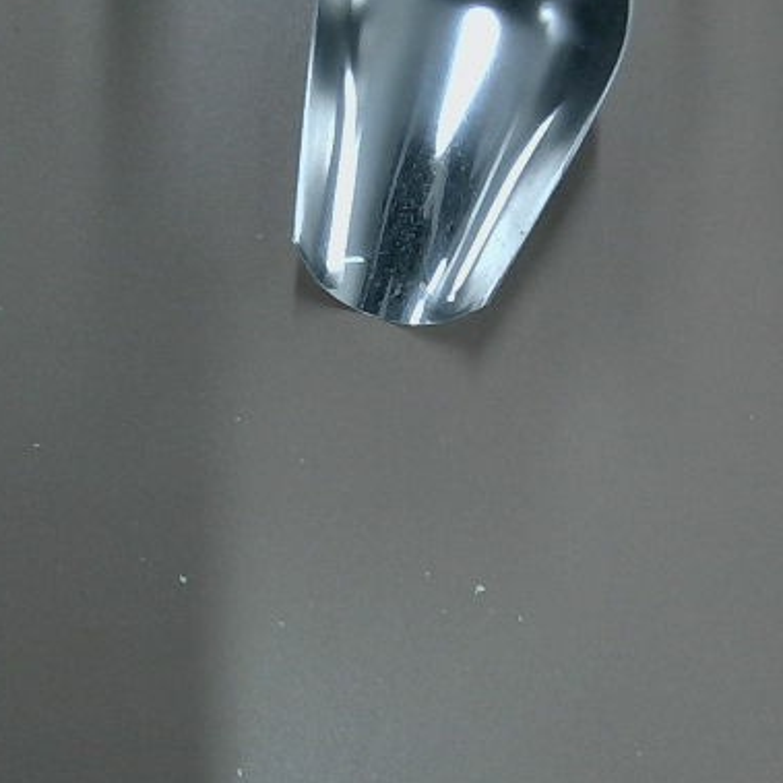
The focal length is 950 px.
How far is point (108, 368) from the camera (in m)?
0.33
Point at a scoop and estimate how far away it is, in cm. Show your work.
Position in the image: (467, 42)
Edges: (307, 100), (589, 127)
Apparent size = √((589 − 307)² + (127 − 100)²) = 283 px
True size ≈ 9.1 cm
Distance = focal length × true size / apparent size = 950 × 9.1 / 283 = 30.5 cm
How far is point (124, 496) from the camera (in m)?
0.33
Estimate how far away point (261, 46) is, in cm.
33.4
